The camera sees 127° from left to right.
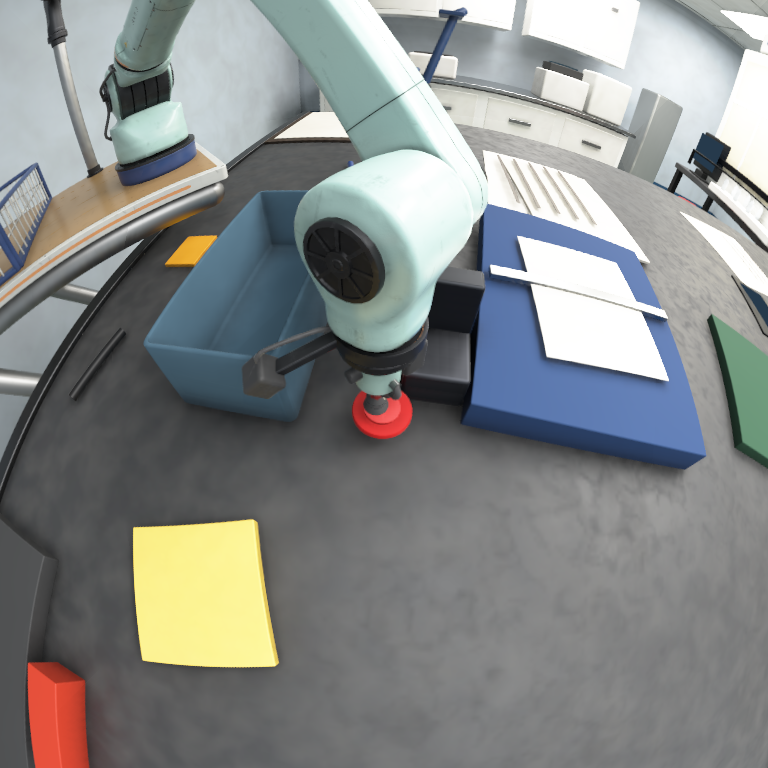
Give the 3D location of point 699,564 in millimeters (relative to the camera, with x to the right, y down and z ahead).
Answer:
(399, 228, 265)

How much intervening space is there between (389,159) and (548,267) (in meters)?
0.40

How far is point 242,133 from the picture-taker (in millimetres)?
2643

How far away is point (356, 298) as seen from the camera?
17.4cm

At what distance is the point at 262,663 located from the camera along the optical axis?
215 millimetres

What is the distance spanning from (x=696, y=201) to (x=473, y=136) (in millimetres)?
5841

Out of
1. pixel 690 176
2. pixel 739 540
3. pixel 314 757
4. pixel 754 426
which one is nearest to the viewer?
pixel 314 757

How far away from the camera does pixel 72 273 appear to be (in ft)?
1.29

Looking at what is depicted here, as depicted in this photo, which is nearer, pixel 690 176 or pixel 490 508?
pixel 490 508

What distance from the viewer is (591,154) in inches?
108.61

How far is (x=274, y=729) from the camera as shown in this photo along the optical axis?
0.612ft

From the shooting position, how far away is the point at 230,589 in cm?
25.0

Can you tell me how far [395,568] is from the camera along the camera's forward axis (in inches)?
11.23

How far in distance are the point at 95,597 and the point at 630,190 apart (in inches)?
68.11

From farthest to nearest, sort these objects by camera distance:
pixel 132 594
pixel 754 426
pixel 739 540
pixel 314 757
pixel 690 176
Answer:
1. pixel 690 176
2. pixel 754 426
3. pixel 739 540
4. pixel 132 594
5. pixel 314 757

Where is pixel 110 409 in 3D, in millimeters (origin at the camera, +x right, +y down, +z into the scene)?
(-359, 34, 356)

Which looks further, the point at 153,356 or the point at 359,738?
the point at 153,356

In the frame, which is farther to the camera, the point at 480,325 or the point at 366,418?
the point at 480,325

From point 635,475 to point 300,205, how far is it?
444 millimetres

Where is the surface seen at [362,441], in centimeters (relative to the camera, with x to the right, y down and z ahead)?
(-2.2, 6.0, 35.6)

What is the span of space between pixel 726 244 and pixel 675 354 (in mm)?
1240

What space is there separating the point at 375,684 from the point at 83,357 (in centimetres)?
58.4

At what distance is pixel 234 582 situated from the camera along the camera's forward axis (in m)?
0.26
